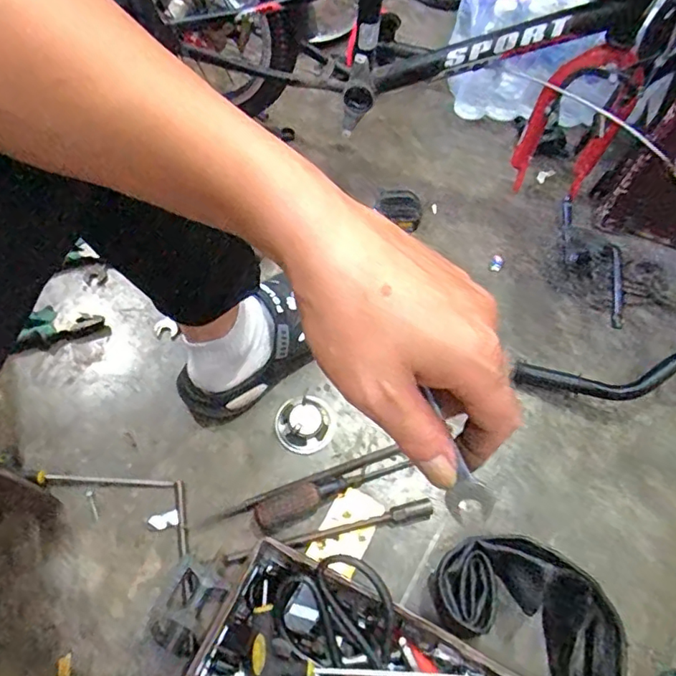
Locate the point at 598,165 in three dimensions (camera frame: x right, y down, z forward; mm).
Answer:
(414, -276, 858)

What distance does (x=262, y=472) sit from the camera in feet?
2.244

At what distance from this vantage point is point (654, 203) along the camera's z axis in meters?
0.829

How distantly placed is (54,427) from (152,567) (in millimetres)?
217

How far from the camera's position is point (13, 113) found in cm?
21.4

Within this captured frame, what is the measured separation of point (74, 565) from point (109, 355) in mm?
259

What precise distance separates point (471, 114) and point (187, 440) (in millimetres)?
781

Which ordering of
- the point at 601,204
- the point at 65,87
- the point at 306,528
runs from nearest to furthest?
the point at 65,87 → the point at 306,528 → the point at 601,204

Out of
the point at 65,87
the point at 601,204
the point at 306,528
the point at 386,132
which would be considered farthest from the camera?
the point at 386,132

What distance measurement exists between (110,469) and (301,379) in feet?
0.848

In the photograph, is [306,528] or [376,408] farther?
[306,528]

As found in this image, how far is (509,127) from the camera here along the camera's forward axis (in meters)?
1.000

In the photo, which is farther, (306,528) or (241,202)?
(306,528)

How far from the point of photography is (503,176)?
94.1 cm

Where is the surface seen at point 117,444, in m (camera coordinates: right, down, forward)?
(-0.276, 0.132, 0.688)

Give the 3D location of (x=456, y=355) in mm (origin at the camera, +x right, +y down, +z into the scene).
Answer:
(48, 7, 221)

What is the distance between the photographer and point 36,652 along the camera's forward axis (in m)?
0.585

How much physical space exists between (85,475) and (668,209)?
2.944 feet

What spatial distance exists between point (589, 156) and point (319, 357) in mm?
799

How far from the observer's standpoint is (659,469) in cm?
72.4

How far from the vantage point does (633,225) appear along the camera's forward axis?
0.890 m

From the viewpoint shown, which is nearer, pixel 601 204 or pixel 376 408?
pixel 376 408

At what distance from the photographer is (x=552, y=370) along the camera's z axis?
29.31 inches
